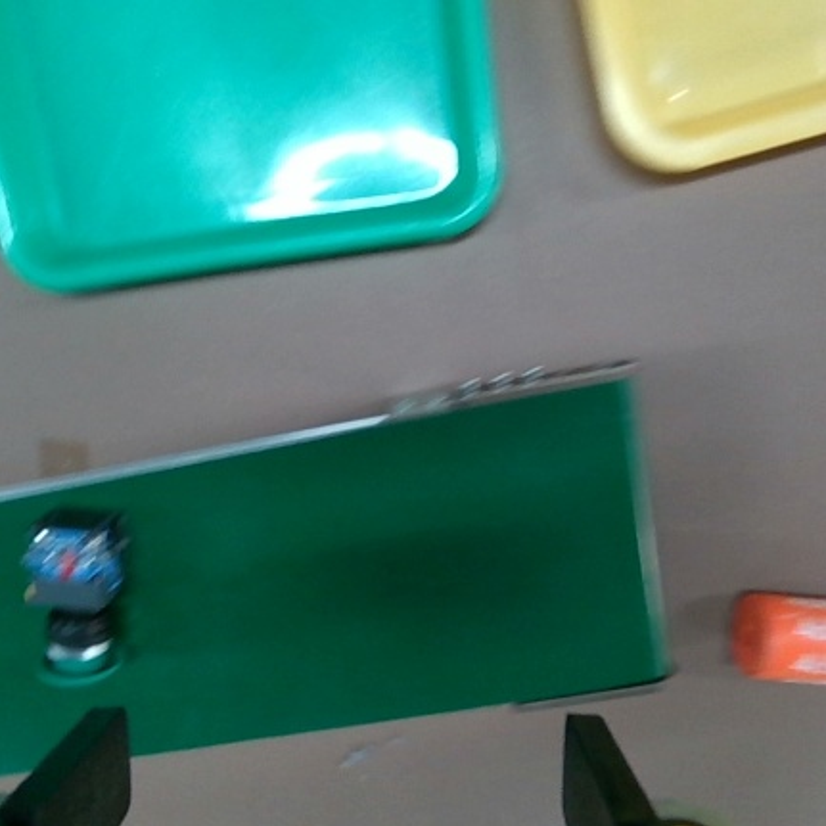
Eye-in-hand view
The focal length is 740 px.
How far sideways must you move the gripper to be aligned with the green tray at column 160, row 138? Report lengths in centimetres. Left: 11.1cm
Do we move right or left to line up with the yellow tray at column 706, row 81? Right
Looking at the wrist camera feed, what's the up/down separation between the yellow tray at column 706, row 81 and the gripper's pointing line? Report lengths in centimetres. Up: 22.1cm
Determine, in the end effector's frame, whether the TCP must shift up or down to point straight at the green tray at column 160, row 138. Up
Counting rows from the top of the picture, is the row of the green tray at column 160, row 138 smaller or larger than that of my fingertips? Smaller
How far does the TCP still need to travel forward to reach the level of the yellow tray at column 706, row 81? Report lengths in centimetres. 21.7cm
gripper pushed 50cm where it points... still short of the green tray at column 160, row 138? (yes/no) No
